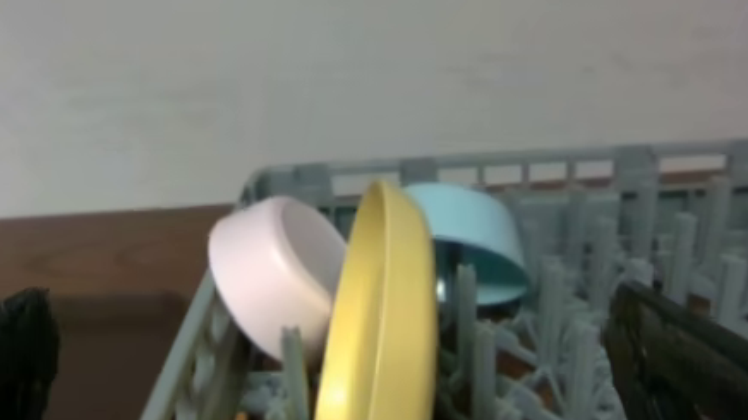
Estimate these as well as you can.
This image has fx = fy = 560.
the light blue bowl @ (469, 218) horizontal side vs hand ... right
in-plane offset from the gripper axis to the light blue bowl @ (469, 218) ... right: 9.3 cm, down: 12.6 cm
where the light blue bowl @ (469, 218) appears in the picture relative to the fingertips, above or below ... above
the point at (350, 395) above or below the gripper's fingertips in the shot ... below
